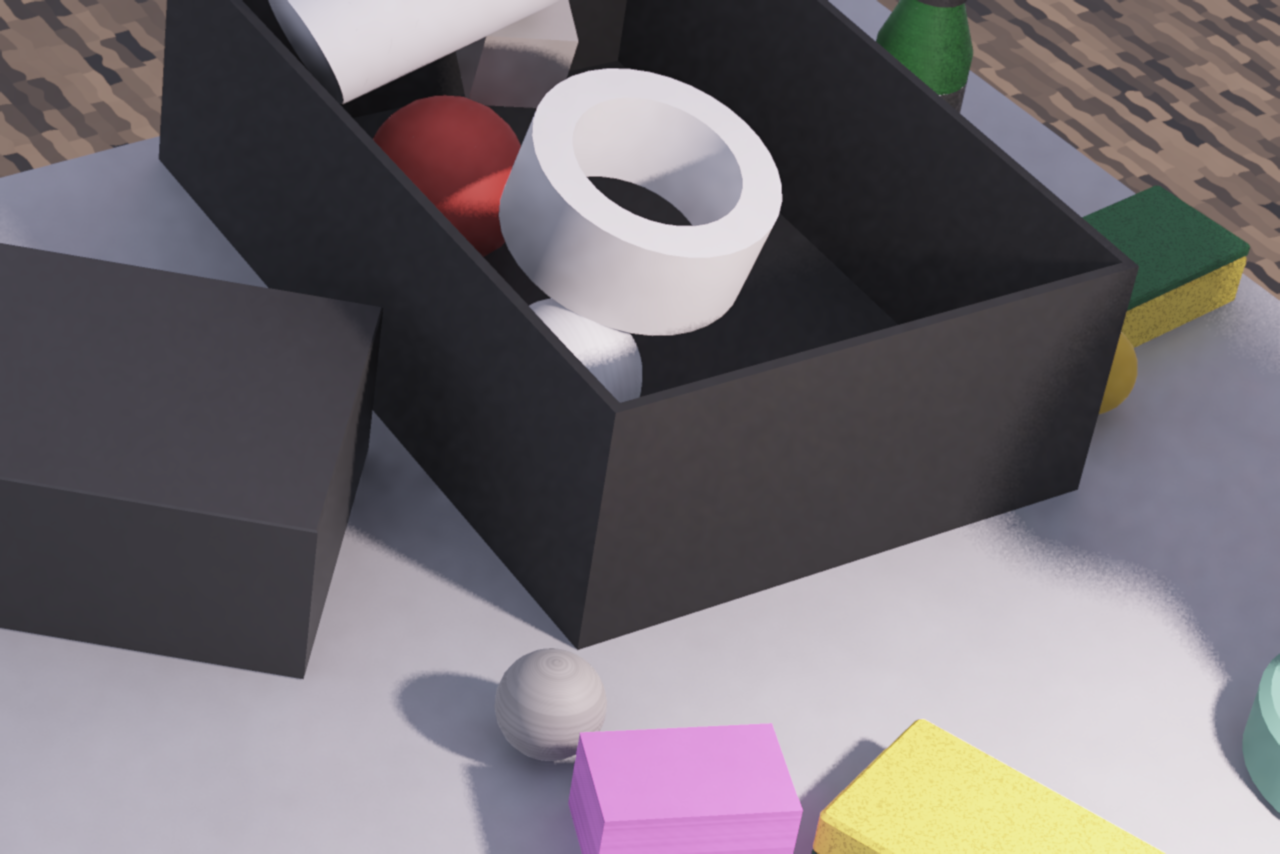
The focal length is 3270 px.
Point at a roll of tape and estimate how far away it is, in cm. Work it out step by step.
Pixel: (617, 245)
Edges: (522, 144), (754, 260)
Size in the image = sqrt((754 - 522)^2 + (260 - 144)^2) = 259 px
True size ≈ 10.8 cm
Depth = focal length * true size / size in the image = 3270 * 10.8 / 259 = 136.4 cm
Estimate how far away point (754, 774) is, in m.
1.21
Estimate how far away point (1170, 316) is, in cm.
153.3
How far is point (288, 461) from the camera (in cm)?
125.7
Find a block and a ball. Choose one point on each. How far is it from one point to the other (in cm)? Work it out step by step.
Block: at (684, 792), depth ≈ 119.7 cm
Ball: at (549, 703), depth ≈ 122.6 cm
Offset across the image ≈ 5.9 cm
Depth offset = 122.6 - 119.7 = 2.9 cm
Straight-line distance = sqrt(offset across the image^2 + depth offset^2) = sqrt(5.9^2 + 2.9^2) = 6.6 cm
